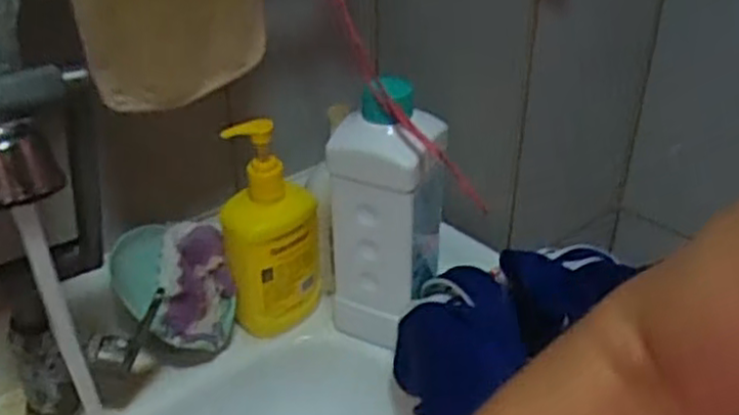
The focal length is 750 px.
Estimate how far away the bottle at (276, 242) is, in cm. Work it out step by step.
Endpoints: (251, 119), (290, 330)
True span ≈ 18.8 cm
Span in pixels = √((290 - 251)² + (330 - 119)²) = 215 px
Distance = focal length × true span / span in pixels = 750 × 18.8 / 215 = 65.6 cm
